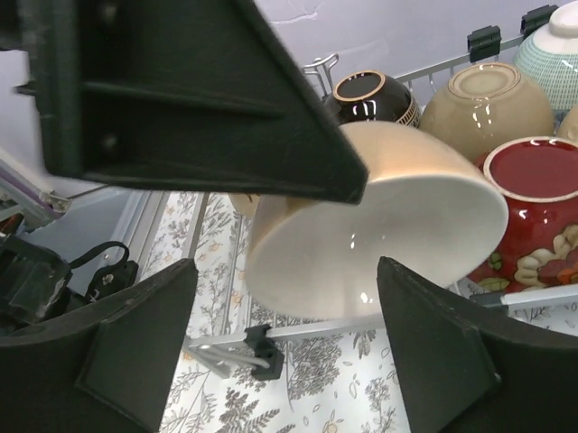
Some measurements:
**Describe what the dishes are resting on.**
A metal dish rack

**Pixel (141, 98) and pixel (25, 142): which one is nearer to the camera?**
pixel (141, 98)

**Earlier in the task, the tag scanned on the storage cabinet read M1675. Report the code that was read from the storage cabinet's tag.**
The storage cabinet's tag read M1675.

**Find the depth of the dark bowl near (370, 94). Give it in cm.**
33.8

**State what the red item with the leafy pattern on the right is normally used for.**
It is normally used for holding or serving food.

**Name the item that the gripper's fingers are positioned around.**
A peach bowl with a white interior

